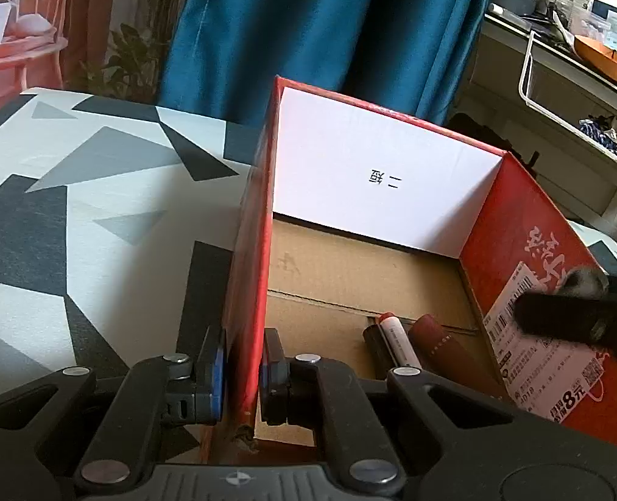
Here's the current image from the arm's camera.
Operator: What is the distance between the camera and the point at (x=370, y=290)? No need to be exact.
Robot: approx. 38 centimeters
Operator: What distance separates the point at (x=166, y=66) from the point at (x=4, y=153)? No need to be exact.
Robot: approx. 25 centimeters
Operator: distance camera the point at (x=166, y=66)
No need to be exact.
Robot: approx. 53 centimeters
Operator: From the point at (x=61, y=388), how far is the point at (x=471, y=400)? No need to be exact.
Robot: approx. 8 centimeters
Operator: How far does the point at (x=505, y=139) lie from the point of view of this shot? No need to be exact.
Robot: approx. 121 centimeters
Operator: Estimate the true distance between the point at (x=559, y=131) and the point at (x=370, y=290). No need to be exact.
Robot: approx. 107 centimeters
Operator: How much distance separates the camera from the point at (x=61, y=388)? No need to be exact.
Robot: approx. 8 centimeters
